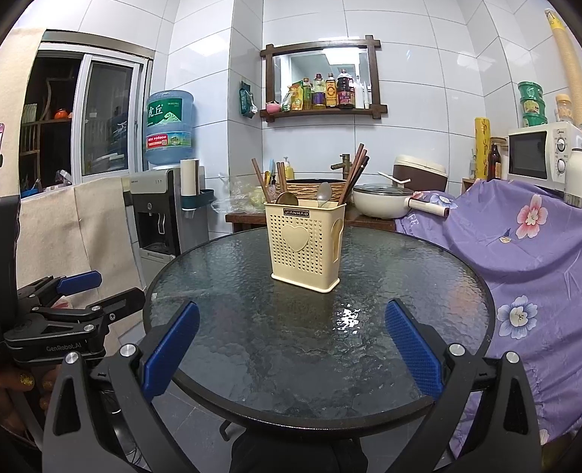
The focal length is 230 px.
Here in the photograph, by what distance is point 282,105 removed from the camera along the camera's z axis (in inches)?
48.97

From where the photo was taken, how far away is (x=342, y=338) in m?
0.30

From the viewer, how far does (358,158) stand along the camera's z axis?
0.38 m

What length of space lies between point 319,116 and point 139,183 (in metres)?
1.09

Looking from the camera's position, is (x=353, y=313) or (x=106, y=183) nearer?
(x=353, y=313)

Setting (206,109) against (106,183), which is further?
(206,109)

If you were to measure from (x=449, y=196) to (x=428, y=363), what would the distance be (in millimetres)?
1131

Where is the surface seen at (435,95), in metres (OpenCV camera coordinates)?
(0.870, -0.846, 1.005)

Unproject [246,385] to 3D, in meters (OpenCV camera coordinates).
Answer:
(-0.051, 0.169, 0.221)

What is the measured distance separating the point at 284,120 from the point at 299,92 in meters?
0.22

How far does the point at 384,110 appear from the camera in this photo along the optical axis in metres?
1.11

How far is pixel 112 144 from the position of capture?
946 mm

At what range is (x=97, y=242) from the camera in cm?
85.1

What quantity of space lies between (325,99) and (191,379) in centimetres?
138.3

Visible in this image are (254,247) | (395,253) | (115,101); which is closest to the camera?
(395,253)

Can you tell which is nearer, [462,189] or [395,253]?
[395,253]

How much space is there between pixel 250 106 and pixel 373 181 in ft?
2.74

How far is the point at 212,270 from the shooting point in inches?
20.52

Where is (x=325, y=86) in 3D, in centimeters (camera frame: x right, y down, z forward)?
(20.1, -87.3, 114.5)

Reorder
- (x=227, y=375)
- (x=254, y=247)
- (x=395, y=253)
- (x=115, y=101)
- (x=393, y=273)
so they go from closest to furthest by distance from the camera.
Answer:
(x=227, y=375), (x=393, y=273), (x=395, y=253), (x=254, y=247), (x=115, y=101)

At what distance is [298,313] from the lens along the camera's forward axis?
361 mm

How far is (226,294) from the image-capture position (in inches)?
16.48

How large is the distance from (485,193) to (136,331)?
200.7cm
